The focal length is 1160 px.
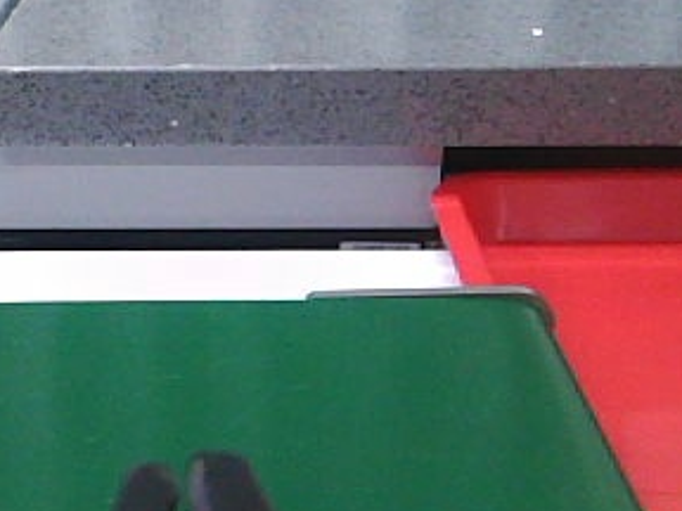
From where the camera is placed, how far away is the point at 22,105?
1.691 ft

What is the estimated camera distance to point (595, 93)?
53.3cm

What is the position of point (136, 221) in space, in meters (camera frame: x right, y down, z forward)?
(-0.100, -0.017, 0.566)

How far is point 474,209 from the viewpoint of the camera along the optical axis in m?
0.57

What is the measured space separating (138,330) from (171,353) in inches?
0.67

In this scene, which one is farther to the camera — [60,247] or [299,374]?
[60,247]

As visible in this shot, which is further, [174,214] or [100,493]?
[174,214]

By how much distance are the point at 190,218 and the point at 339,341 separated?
0.725 feet

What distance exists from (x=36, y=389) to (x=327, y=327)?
0.307 ft

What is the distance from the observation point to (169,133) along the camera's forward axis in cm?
52.9

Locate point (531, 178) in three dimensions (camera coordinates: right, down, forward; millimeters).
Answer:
(87, -36, 560)

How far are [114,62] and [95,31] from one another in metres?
0.05

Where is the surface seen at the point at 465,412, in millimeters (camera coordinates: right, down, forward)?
(34, 44, 334)

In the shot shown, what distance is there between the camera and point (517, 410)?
33.7 cm

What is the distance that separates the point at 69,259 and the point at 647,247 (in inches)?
10.77

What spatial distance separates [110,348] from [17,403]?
38 mm

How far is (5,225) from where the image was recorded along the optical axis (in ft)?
1.84

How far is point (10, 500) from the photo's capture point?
0.948 ft

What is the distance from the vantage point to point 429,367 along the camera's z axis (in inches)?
13.94

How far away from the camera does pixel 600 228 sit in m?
0.57

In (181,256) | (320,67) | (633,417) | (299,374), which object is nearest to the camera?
(299,374)

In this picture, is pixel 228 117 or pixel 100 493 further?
pixel 228 117

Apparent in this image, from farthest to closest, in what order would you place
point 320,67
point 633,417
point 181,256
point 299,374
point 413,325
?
point 181,256
point 320,67
point 633,417
point 413,325
point 299,374
